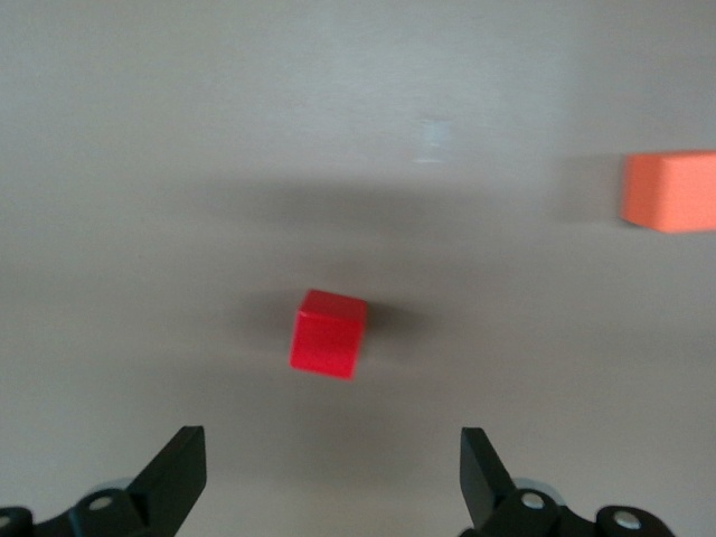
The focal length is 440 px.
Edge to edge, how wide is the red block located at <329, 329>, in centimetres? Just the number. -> 5.0
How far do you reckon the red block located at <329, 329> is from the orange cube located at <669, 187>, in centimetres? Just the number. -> 24.8
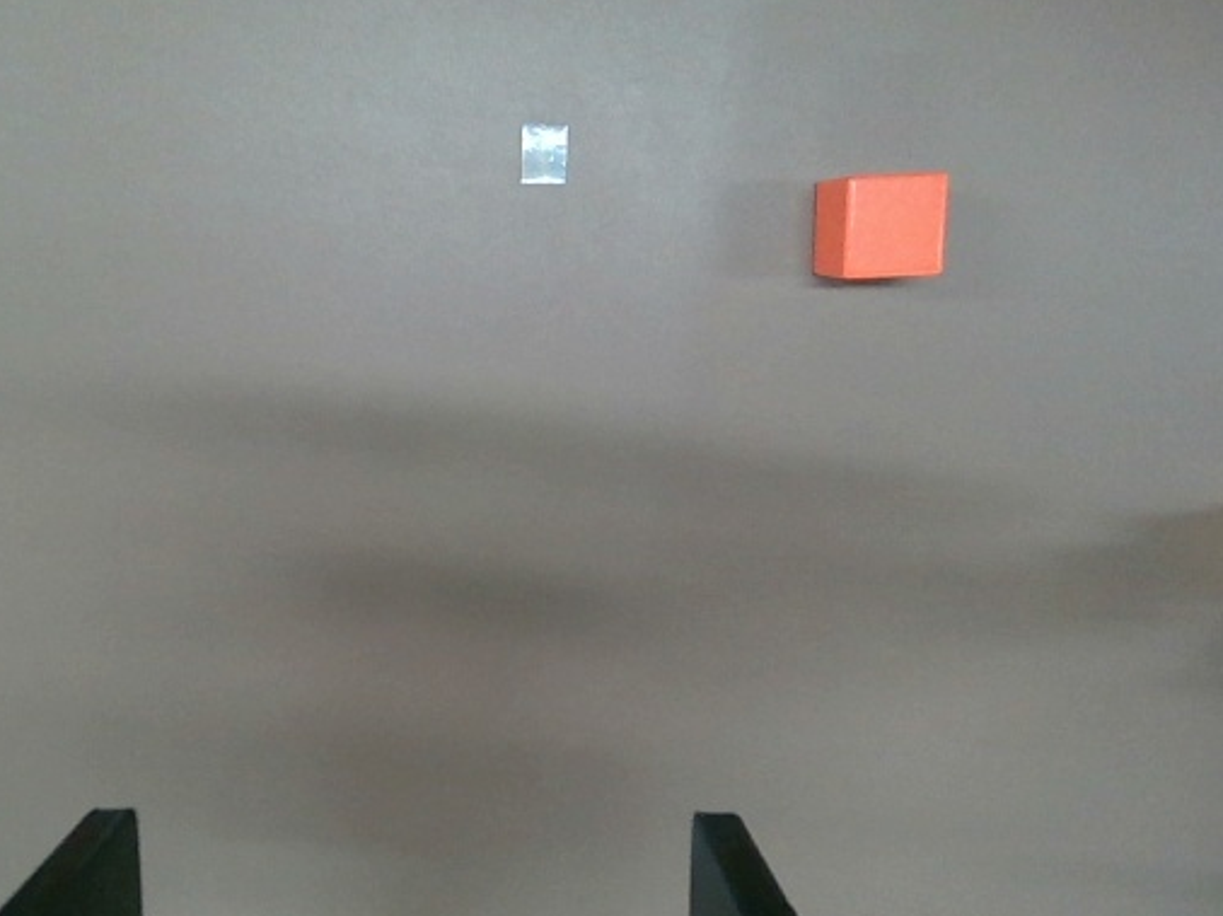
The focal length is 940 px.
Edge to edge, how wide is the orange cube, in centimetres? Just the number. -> 6.1
